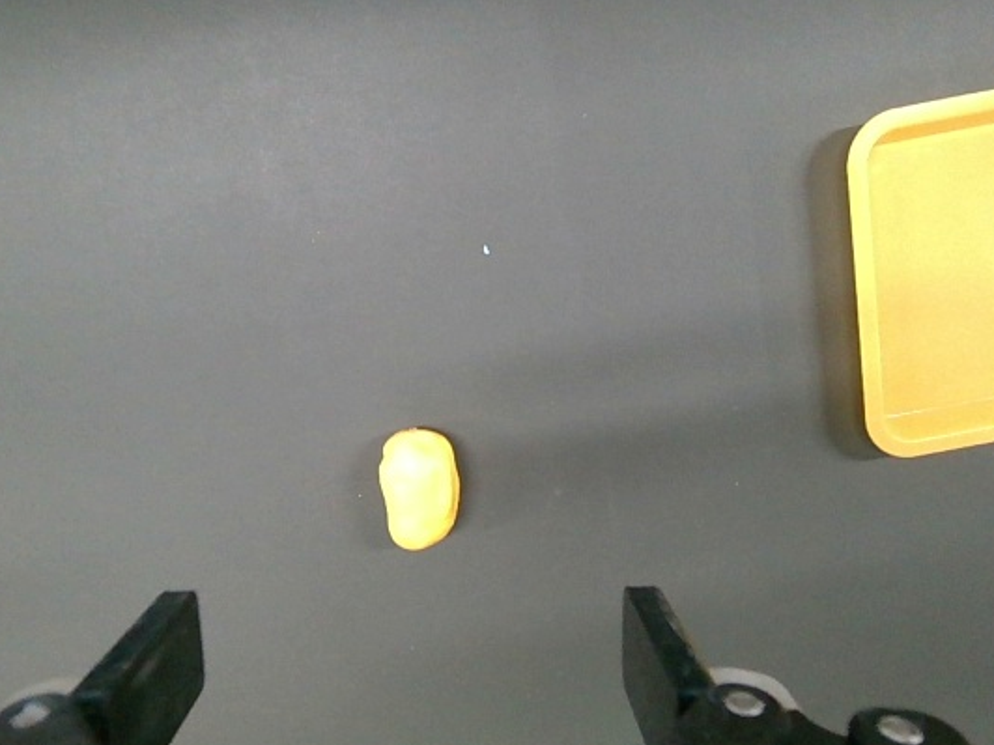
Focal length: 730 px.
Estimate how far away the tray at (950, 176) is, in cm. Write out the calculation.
Physical span: about 26.4 cm
Opposite edges: (950, 99), (950, 449)
Span in pixels = 449 - 99 = 350 px
Depth = focal length * physical span / span in pixels = 730 * 26.4 / 350 = 55.1 cm
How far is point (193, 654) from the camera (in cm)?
14.7
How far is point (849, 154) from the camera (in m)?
0.513
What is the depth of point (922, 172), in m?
0.542
